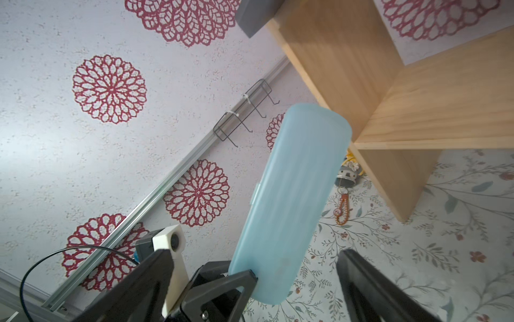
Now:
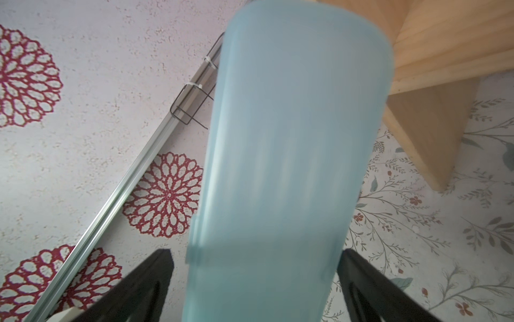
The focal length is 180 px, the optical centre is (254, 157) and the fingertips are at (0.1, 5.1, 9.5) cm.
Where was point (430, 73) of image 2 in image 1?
[379, 143]
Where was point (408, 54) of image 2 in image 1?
[373, 129]
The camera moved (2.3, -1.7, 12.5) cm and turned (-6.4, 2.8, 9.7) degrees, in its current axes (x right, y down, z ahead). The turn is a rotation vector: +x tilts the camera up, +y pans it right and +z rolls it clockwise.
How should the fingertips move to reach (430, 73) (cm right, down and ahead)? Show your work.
Same point in image 1: (379, 143)
Lens distortion: small
Without the rotation = (379, 143) rotated by (6.4, -2.8, -9.7) degrees = (363, 103)
Disparity in x = 363 - 430 = -67 px
Pixels from centre = 363 - 254 = 109 px
Depth = (focal length * move right - pixels from centre * move ahead) / disparity = (180 * 2.3 - 109 * 12.5) / (-67) = (414 - 1362.5) / (-67) = -948.5 / (-67) = 14.2 cm
Right of the camera ~ 13.9 cm
Down from the camera ~ -6.1 cm
Offset = (right, down, depth) - fingertips = (13.9, -6.1, 14.2) - (0.1, 5.1, 9.5) = (13.8, -11.2, 4.7) cm
Between the fingers? no
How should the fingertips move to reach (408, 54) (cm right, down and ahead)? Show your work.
Same point in image 1: (373, 129)
Lens distortion: small
Without the rotation = (373, 129) rotated by (6.4, -2.8, -9.7) degrees = (356, 90)
Disparity in x = 356 - 408 = -52 px
Pixels from centre = 356 - 254 = 102 px
Depth = (focal length * move right - pixels from centre * move ahead) / disparity = (180 * 2.3 - 102 * 12.5) / (-52) = (414 - 1275) / (-52) = -861 / (-52) = 16.6 cm
Right of the camera ~ 14.2 cm
Down from the camera ~ -8.8 cm
Offset = (right, down, depth) - fingertips = (14.2, -8.8, 16.6) - (0.1, 5.1, 9.5) = (14.1, -13.9, 7.1) cm
Between the fingers? no
